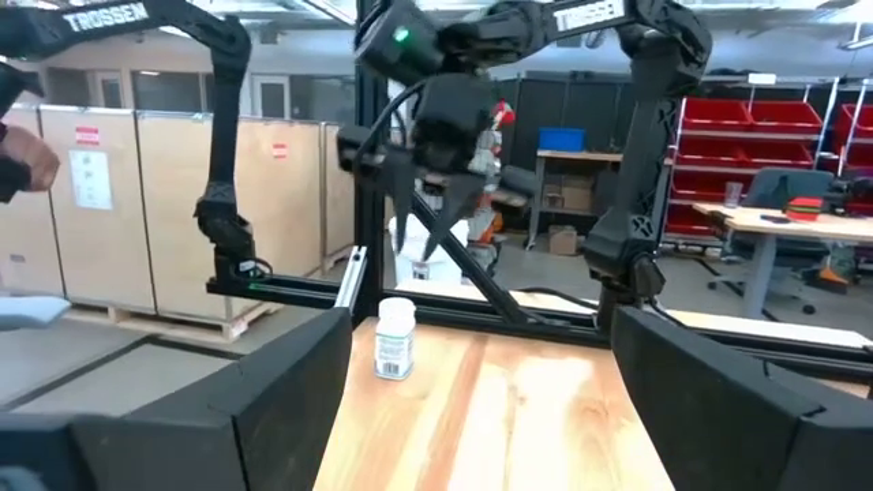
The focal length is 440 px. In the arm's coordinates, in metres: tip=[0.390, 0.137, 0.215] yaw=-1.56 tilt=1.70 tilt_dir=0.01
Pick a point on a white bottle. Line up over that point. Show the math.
White bottle: at (396, 328)
Where the gripper would land: below the picture
Gap right in the picture ≈ -0.051 m
Gap up in the picture ≈ 0.350 m
Picture right, in the arm's axes = (cos(yaw), sin(yaw)) = (cos(-1.56), sin(-1.56)) = (0.011, -1.000)
Picture up, in the arm's axes = (-sin(yaw), cos(yaw)) = (1.000, 0.011)
Move = gap right · picture right + gap up · picture up = -0.051 · (0.011, -1.000) + 0.350 · (1.000, 0.011) = (0.349, 0.055) m
Goal = tip + move = (0.390, 0.137) + (0.349, 0.055) = (0.739, 0.192) m
Distance to move = √(0.349² + 0.055²) = 0.353 m
Lined up before the move (within 0.02 m)? 0.353 ≥ 0.02, so no
